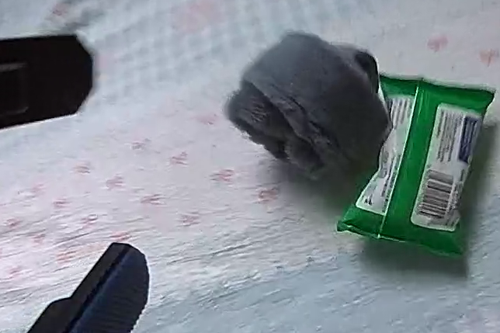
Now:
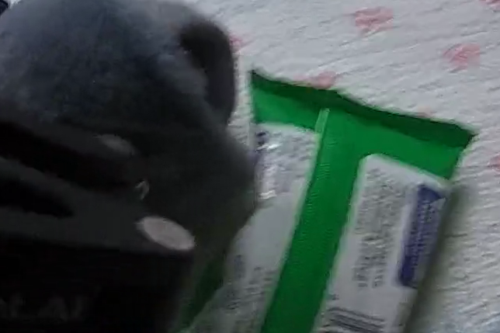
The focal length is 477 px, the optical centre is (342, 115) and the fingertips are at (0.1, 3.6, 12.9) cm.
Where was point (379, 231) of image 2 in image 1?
[448, 136]
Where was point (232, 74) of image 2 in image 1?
[376, 73]
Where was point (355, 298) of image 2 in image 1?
[438, 167]
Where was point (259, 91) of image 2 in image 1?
[385, 82]
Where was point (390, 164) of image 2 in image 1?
[451, 108]
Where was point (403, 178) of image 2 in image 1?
[458, 112]
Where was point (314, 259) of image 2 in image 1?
[418, 150]
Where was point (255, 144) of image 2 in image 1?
[386, 105]
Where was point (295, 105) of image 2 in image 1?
[403, 86]
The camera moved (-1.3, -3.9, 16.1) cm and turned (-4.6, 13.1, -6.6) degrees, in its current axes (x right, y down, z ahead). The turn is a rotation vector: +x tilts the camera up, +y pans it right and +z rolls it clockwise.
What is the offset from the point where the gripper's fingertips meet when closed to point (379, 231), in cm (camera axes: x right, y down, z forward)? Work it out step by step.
In image 1: (448, 136)
Lens distortion: small
Corrected for the turn = (448, 136) rotated by (4.6, -13.1, 6.6) degrees = (337, 103)
Disparity in y = 103 - 231 = -128 px
Pixels from centre = 103 - 115 = -12 px
Depth = (focal length * move down - pixels from centre * move ahead) / disparity = (477 * (-3.9) - (-12) * 16.1) / (-128) = (-1860.3 - (-193.2)) / (-128) = -1667.1 / (-128) = 13.0 cm
Right of the camera = (x - centre x) * depth / focal length = (379 - 342) * 13.0 / 477 = 1.0 cm
Down from the camera = (y - centre y) * depth / focal length = (231 - 115) * 13.0 / 477 = 3.2 cm
From the fingertips = (right, down, depth) - fingertips = (1.0, 3.2, 13.0) - (0.1, 3.6, 12.9) = (0.9, -0.4, 0.1) cm
Between the fingers? yes
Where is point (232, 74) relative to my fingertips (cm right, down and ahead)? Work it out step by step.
In image 1: (376, 73)
Lens distortion: small
Corrected for the turn = (376, 73) rotated by (4.6, -13.1, 6.6) degrees = (273, 31)
Disparity in y = 31 - 74 = -43 px
Pixels from centre = 31 - 115 = -84 px
Depth = (focal length * move down - pixels from centre * move ahead) / disparity = (477 * (-3.9) - (-84) * 16.1) / (-43) = (-1860.3 - (-1352.4)) / (-43) = -507.9 / (-43) = 11.8 cm
Right of the camera = (x - centre x) * depth / focal length = (232 - 342) * 11.8 / 477 = -2.7 cm
Down from the camera = (y - centre y) * depth / focal length = (74 - 115) * 11.8 / 477 = -1.0 cm
From the fingertips = (right, down, depth) - fingertips = (-2.7, -1.0, 11.8) - (0.1, 3.6, 12.9) = (-2.8, -4.6, -1.1) cm
Between the fingers? no
